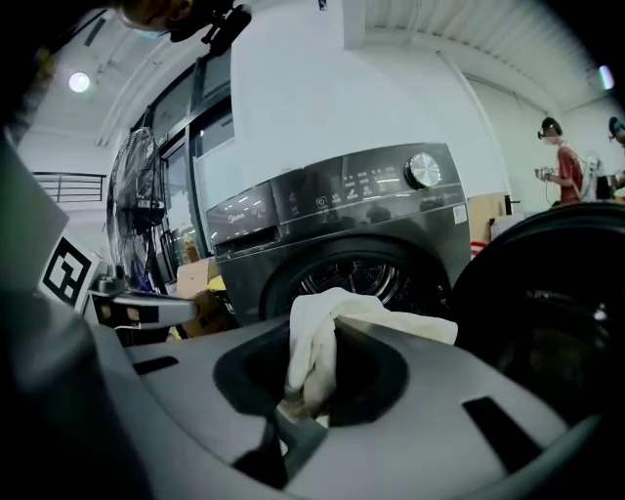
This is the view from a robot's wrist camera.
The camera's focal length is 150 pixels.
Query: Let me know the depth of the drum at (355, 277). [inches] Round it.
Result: 30 inches
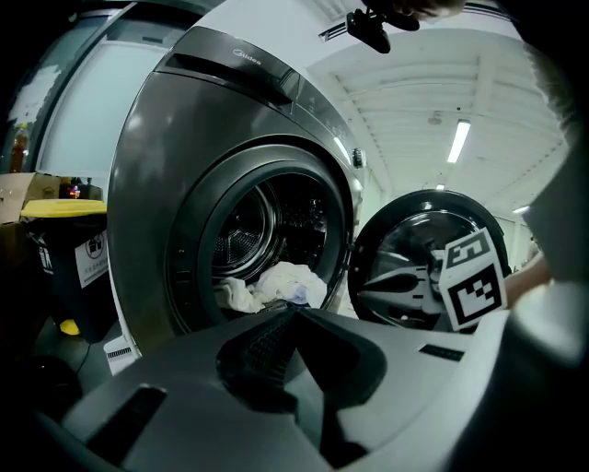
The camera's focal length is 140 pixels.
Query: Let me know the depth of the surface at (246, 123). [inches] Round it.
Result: 5 inches
